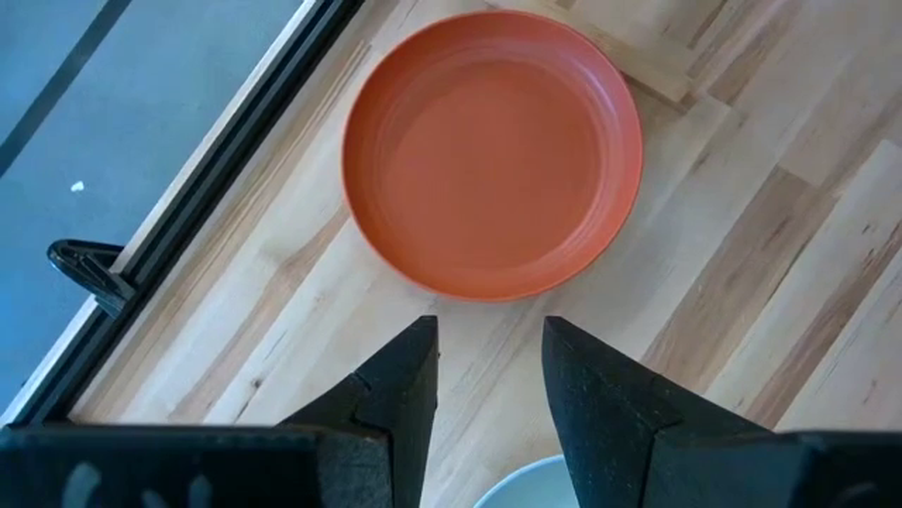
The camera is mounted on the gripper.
in gripper frame, up/down to the orange-red plate located at 493,147?
up: 1.8 centimeters

How far ahead, along the approach direction, is the orange-red plate located at 493,147 from the gripper fingers?
1. 8.4 centimeters
2. 23.5 centimeters
3. 39.3 centimeters
4. 14.0 centimeters
2

